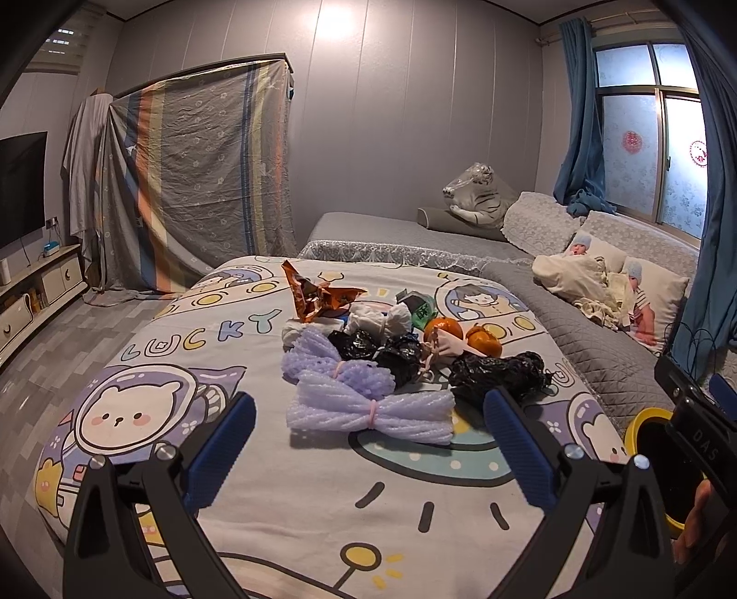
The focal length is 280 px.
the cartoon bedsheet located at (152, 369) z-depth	0.28 meters
